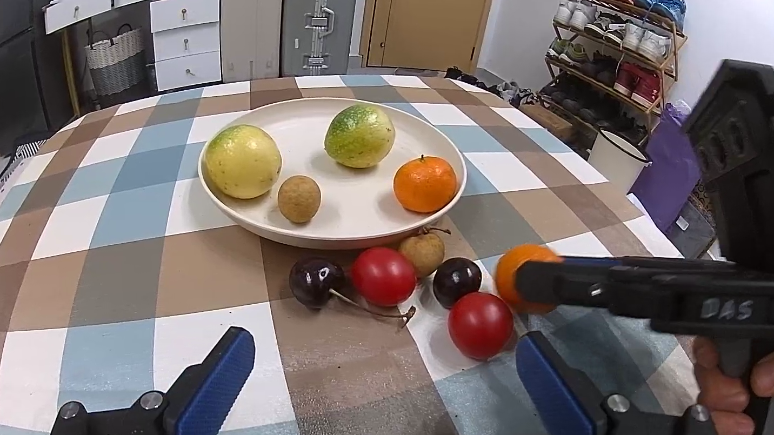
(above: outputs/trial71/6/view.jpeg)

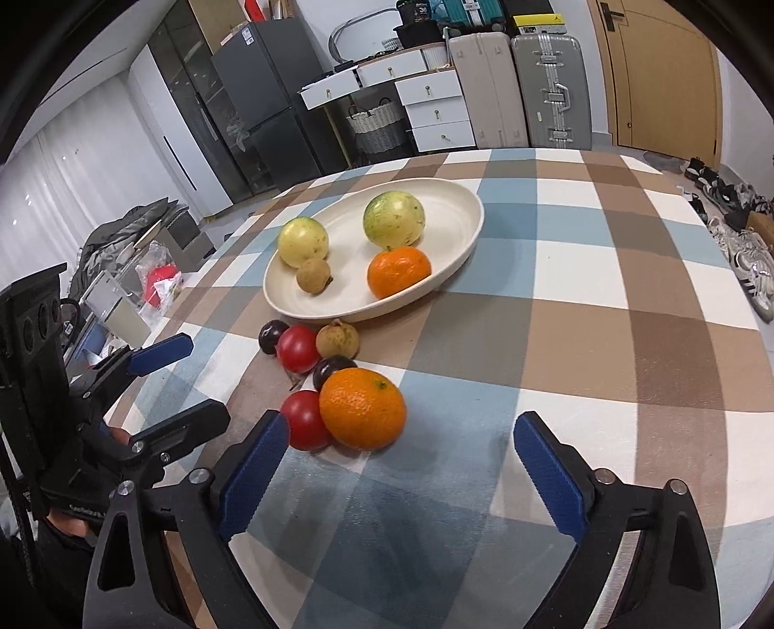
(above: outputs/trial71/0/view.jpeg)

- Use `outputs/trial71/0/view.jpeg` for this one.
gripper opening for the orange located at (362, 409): 40 mm
